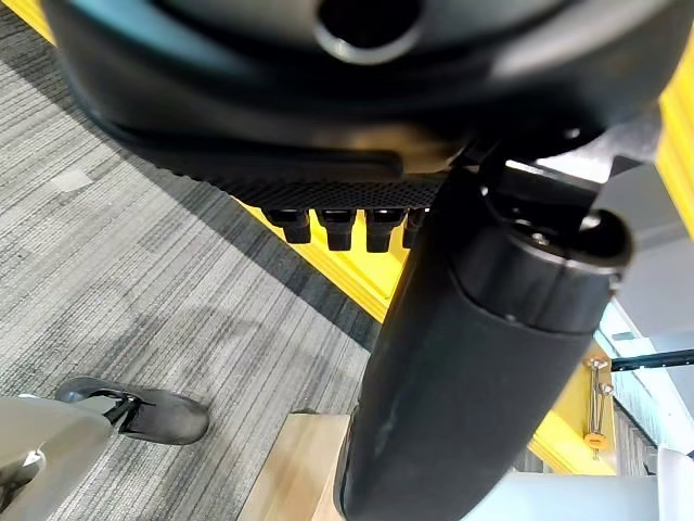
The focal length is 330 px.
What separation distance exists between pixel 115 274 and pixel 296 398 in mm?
376

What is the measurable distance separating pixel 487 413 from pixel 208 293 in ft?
1.995

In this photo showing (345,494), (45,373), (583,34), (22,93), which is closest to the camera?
(583,34)

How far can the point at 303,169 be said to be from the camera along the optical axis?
0.066 meters

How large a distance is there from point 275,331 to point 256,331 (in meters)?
0.039

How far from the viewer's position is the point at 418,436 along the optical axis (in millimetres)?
80

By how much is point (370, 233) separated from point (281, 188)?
0.185ft

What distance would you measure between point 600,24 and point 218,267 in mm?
657

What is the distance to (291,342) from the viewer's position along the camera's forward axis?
661mm

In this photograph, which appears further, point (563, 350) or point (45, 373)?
point (45, 373)

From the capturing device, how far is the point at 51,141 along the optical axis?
1.773 ft

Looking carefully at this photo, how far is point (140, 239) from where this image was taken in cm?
56.6

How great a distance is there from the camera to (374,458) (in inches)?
3.42

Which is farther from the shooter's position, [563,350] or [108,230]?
[108,230]

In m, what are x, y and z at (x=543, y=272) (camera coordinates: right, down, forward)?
(0.031, 0.000, 0.056)

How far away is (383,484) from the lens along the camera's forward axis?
89 millimetres

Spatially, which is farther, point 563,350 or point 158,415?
point 158,415

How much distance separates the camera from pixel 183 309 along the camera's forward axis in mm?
566

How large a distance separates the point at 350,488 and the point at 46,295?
59.0 centimetres

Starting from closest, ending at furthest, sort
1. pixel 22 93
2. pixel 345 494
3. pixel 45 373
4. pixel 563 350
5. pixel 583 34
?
1. pixel 583 34
2. pixel 563 350
3. pixel 345 494
4. pixel 45 373
5. pixel 22 93

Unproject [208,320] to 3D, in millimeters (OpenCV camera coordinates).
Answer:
(-271, 85, 583)

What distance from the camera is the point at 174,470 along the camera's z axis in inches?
19.43

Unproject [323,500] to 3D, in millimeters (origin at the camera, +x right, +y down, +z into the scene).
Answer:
(-49, 294, 425)
